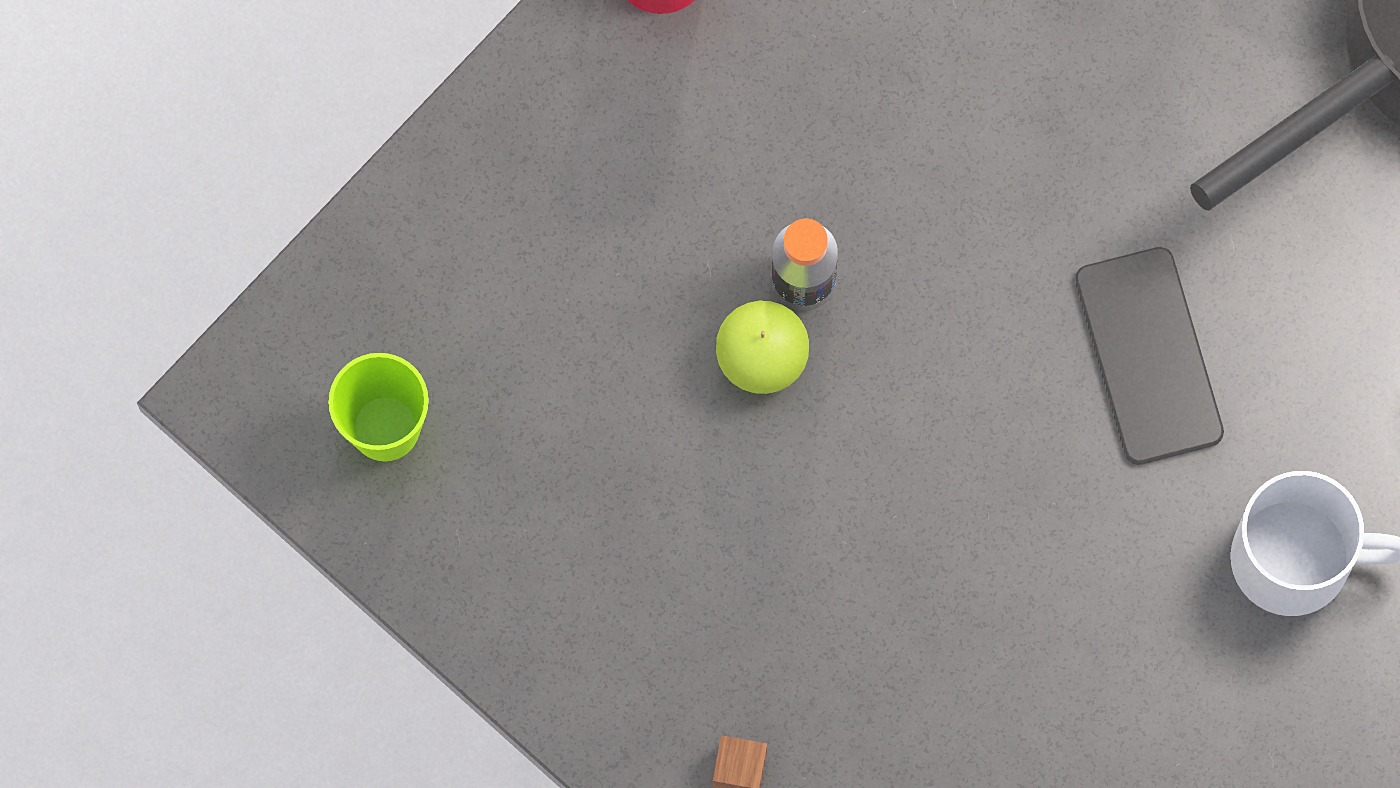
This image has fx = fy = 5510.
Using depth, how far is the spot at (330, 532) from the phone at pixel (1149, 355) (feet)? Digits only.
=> 1.9
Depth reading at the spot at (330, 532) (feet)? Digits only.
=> 12.5
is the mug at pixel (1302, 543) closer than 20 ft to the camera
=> Yep
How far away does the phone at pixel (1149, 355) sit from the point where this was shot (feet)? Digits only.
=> 12.6
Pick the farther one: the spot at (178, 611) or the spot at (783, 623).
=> spot at (178, 611)
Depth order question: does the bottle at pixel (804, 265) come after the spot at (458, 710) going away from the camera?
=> Nope
